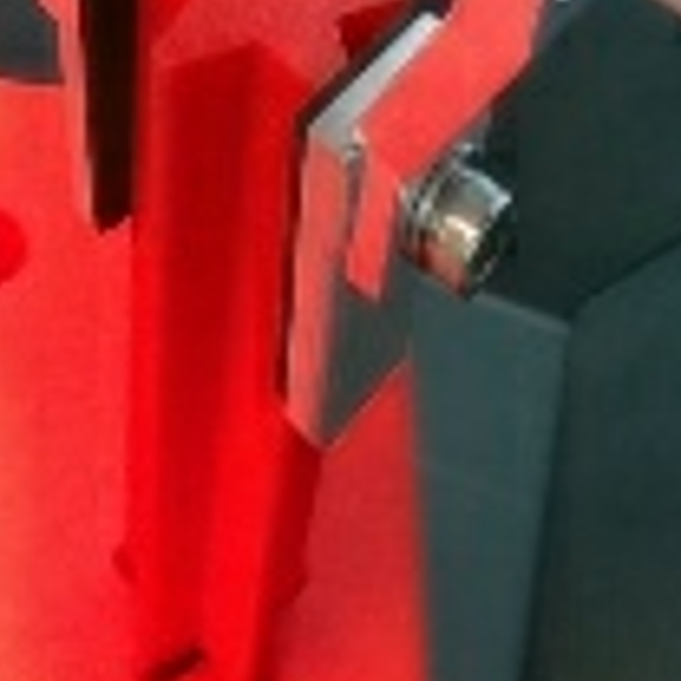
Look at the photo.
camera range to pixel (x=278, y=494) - 0.155 m
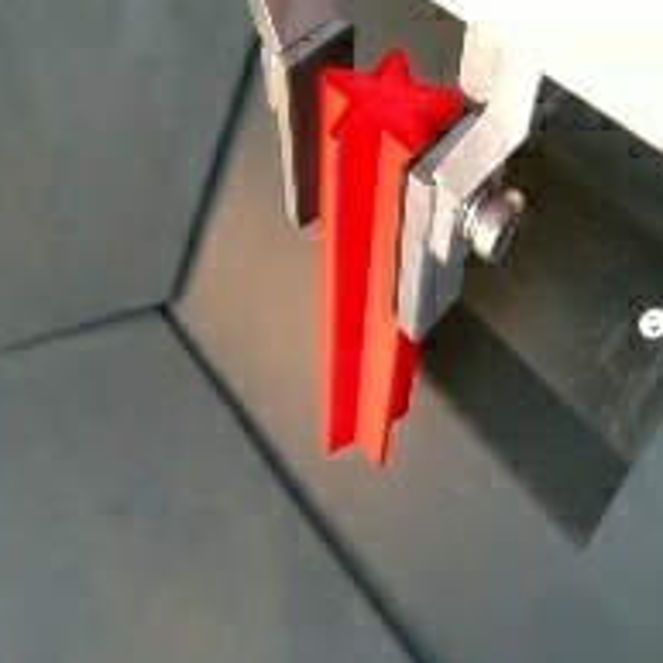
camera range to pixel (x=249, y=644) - 0.322 m
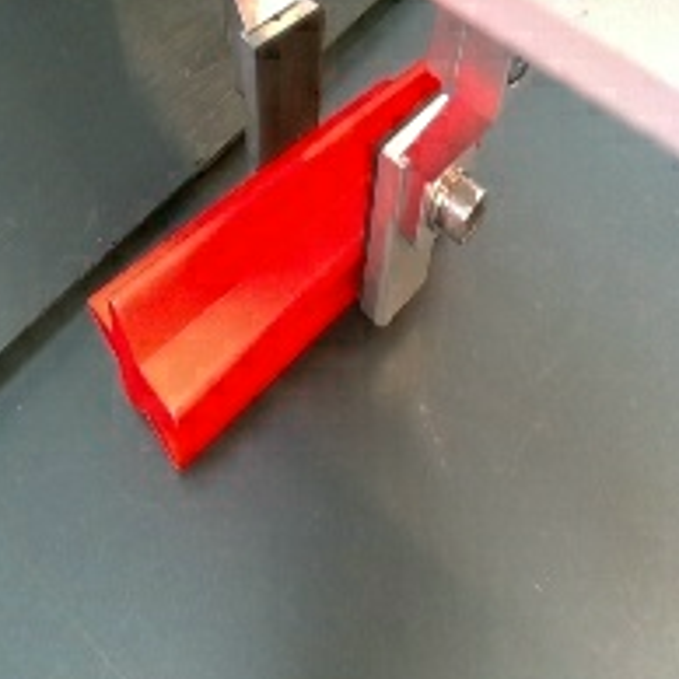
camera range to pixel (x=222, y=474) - 0.125 m
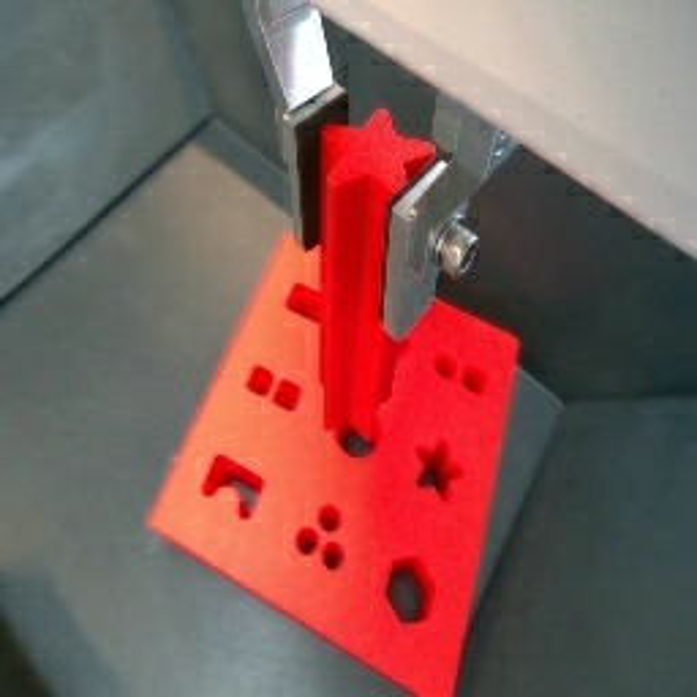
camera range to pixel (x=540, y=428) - 0.398 m
